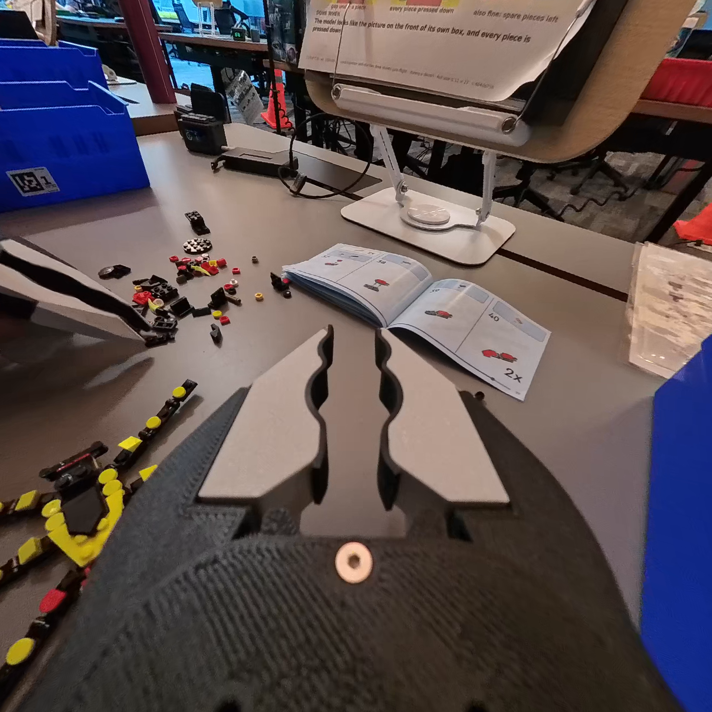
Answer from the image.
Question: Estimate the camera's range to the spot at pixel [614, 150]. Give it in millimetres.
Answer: 1262

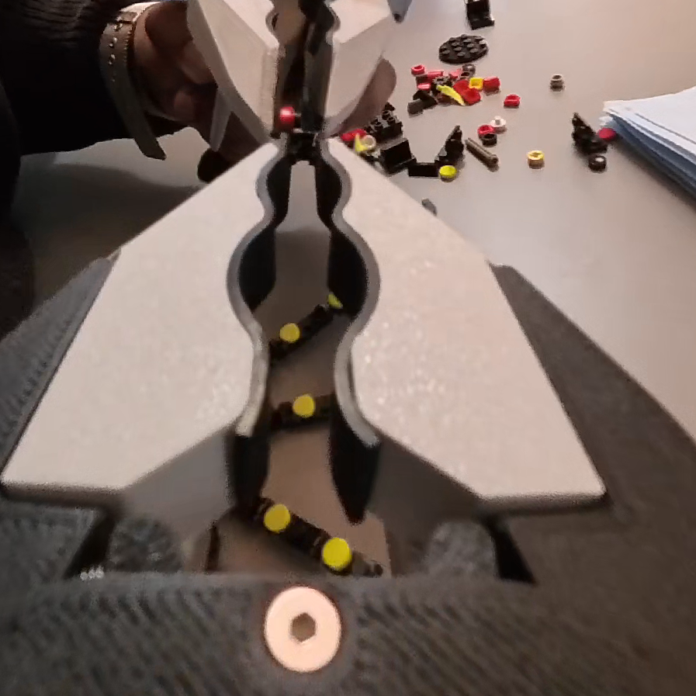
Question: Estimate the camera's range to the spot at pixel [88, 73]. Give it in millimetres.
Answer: 294

